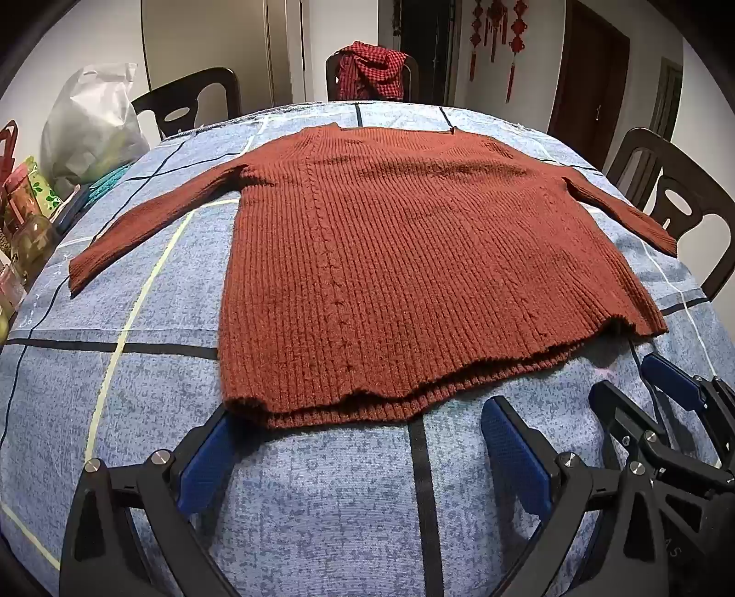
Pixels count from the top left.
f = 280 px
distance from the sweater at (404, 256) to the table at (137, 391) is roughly 0.167 m
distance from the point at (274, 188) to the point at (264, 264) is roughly 0.100 m
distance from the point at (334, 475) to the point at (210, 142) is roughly 0.504 m
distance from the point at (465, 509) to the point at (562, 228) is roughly 0.225 m
